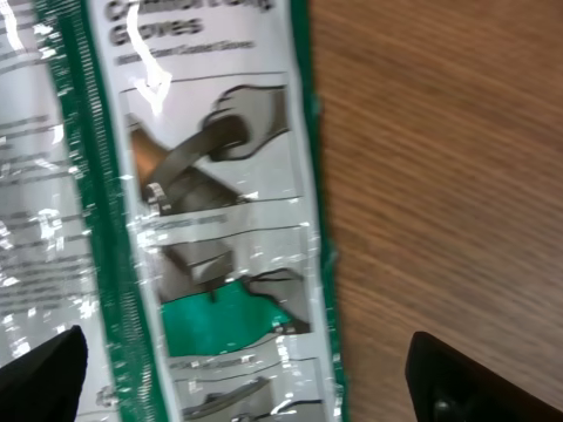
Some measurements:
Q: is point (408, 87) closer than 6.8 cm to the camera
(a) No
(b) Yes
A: a
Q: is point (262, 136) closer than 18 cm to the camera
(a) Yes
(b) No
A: a
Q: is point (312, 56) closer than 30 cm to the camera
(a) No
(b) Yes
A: b
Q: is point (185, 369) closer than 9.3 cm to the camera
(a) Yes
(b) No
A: b
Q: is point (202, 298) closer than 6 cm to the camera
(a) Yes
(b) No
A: b
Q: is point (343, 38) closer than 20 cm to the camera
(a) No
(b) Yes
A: b
